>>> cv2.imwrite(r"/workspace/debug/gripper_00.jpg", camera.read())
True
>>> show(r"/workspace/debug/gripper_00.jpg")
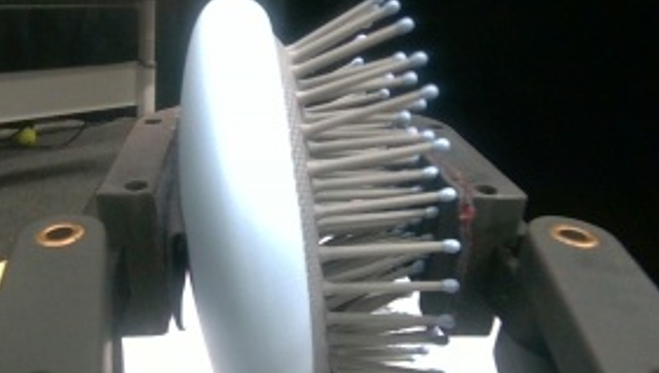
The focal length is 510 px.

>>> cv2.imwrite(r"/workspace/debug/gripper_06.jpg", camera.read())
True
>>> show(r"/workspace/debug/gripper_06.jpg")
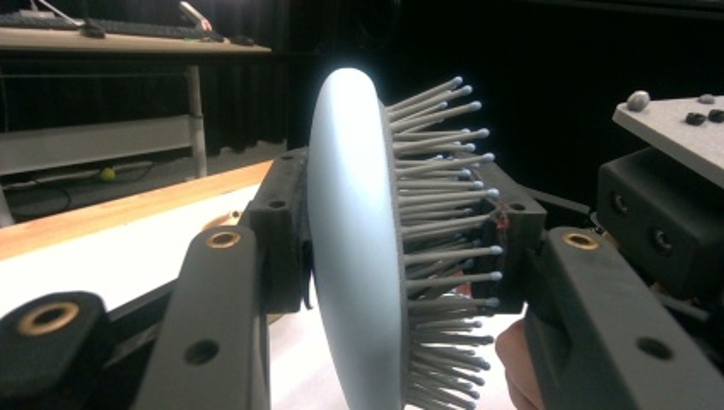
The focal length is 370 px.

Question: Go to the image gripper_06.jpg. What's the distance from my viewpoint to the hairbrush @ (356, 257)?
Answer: 75 mm

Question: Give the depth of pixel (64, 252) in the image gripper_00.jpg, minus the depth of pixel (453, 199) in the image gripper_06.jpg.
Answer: -26 mm

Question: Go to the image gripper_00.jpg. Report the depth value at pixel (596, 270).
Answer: 76 mm

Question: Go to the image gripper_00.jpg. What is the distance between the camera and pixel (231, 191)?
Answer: 76 mm

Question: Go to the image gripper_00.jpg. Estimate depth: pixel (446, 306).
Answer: 93 mm

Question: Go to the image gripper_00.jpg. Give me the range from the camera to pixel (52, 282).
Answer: 62 mm

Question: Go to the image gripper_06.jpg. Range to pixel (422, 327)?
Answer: 91 mm

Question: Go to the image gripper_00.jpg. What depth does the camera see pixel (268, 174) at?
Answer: 77 mm

